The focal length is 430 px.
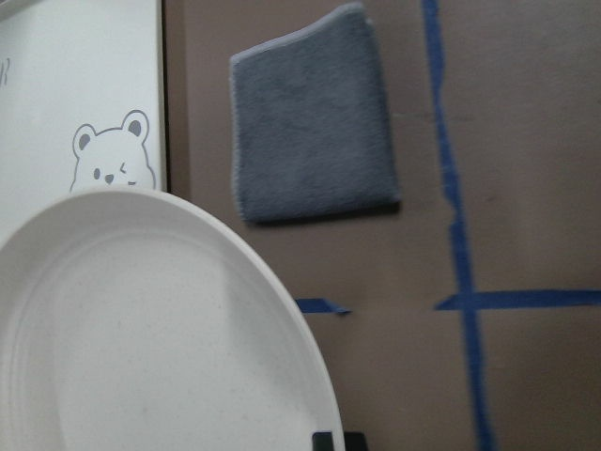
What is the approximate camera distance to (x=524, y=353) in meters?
0.24

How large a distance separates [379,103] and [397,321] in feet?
0.45

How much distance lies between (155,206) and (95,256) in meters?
0.05

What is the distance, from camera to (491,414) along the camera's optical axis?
0.803 ft

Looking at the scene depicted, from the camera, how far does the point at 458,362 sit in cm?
25.4

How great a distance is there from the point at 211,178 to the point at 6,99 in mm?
307

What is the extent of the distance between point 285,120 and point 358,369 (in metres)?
0.17

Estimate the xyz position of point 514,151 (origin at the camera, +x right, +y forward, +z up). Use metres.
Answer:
(0.120, 0.246, 0.041)

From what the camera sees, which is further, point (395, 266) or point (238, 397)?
point (395, 266)

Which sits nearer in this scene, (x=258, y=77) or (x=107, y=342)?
(x=107, y=342)

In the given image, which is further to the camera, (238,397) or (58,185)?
(58,185)

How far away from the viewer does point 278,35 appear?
0.32 m

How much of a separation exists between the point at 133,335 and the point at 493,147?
21.8cm

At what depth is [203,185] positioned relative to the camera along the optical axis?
347 millimetres

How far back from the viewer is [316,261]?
29.8 cm

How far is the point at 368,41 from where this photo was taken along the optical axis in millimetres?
275

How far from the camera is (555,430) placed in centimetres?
23.0

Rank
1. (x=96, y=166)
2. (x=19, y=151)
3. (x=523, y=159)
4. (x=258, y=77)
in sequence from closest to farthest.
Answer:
(x=523, y=159) < (x=258, y=77) < (x=96, y=166) < (x=19, y=151)

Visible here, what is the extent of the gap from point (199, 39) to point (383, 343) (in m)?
0.28

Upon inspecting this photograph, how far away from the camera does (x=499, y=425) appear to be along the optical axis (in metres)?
0.24

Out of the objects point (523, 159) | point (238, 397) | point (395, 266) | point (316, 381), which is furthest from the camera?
point (395, 266)

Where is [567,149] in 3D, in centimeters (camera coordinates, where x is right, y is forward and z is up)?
(14.4, 23.4, 4.0)

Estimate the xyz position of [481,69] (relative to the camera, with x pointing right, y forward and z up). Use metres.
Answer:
(0.106, 0.256, 0.091)
